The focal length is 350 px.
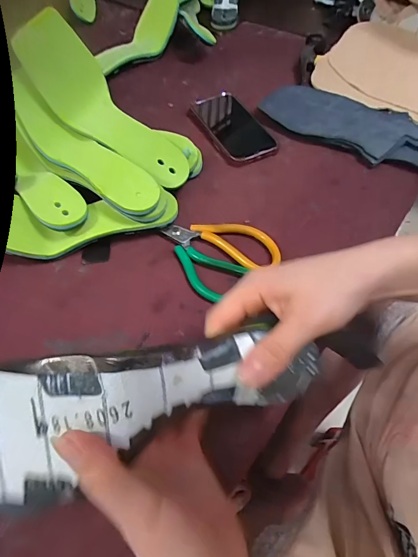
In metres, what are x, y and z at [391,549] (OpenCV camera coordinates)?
(0.155, 0.230, 0.292)

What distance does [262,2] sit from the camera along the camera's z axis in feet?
2.43

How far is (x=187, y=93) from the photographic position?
1.897ft

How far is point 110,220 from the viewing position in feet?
1.32

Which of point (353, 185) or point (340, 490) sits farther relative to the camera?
point (353, 185)

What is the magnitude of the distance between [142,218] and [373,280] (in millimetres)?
256

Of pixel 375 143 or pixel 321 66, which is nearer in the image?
pixel 375 143

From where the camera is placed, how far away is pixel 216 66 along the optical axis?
2.090 ft

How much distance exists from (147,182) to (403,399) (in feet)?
1.25

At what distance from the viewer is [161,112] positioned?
0.58m

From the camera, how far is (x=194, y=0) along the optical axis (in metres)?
0.71

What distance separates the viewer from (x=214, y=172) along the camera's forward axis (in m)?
0.48

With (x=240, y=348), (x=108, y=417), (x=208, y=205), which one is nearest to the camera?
(x=108, y=417)

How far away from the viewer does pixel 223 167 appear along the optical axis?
480mm

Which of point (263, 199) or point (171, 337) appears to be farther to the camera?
point (263, 199)

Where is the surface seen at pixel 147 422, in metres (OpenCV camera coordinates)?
(-0.034, 0.079, 0.194)

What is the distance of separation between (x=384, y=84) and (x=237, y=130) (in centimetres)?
27.0

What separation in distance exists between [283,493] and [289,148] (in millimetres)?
579

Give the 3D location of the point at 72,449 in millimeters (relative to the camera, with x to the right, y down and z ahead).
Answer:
(-67, 84, 173)

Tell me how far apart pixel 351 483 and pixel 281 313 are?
249mm

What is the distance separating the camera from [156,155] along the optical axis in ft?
1.41

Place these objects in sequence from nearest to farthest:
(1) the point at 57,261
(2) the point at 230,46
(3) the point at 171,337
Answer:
(3) the point at 171,337, (1) the point at 57,261, (2) the point at 230,46

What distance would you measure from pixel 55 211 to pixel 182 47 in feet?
1.48
